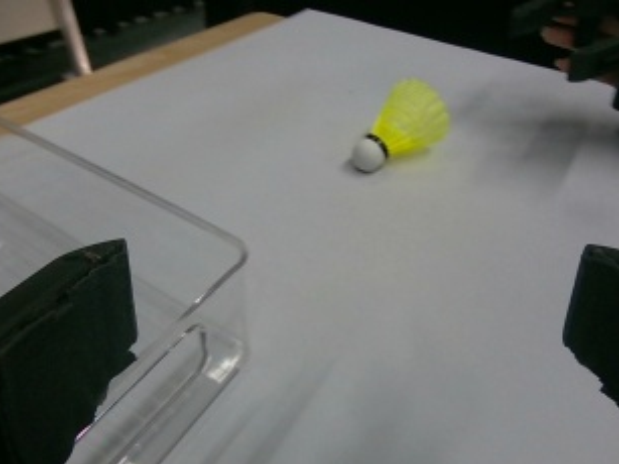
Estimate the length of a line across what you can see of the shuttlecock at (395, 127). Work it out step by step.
True size: about 5.0 cm
Opposite edges: (377, 116), (424, 146)
Size in pixels = sqrt((424 - 377)^2 + (146 - 116)^2) = 56 px
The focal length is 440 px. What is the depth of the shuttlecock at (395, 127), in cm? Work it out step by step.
Depth = focal length * true size / size in pixels = 440 * 5.0 / 56 = 39.3 cm
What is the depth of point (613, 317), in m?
0.07
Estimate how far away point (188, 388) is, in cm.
21.9
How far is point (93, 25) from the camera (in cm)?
158.2
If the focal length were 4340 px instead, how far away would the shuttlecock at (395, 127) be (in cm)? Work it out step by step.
Depth = focal length * true size / size in pixels = 4340 * 5.0 / 56 = 387.5 cm
